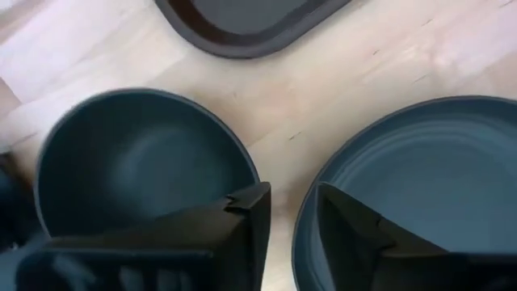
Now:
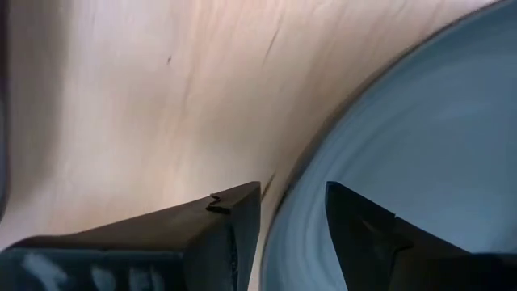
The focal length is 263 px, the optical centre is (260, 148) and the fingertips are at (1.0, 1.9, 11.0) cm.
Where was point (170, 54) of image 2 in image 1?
[379, 49]
